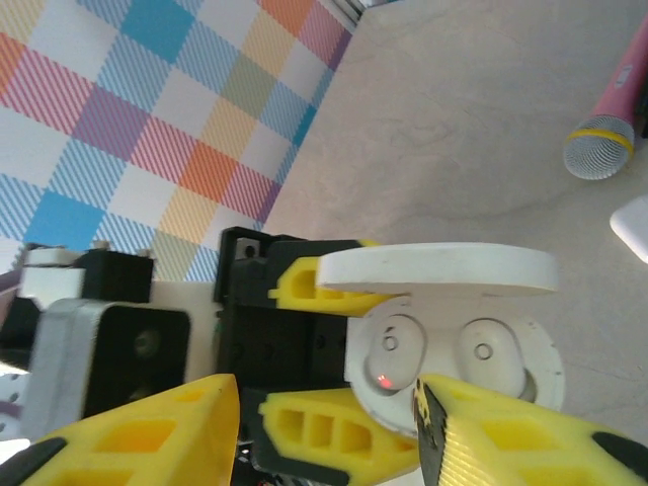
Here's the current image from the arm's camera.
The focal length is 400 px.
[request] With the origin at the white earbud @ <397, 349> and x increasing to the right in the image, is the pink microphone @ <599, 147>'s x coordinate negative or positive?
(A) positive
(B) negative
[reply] A
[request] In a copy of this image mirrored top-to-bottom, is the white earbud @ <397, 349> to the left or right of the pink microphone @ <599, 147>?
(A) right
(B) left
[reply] B
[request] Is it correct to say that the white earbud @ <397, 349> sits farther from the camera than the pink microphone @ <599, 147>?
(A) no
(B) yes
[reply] A
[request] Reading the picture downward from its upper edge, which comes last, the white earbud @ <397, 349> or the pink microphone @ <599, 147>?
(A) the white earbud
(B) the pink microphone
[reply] A
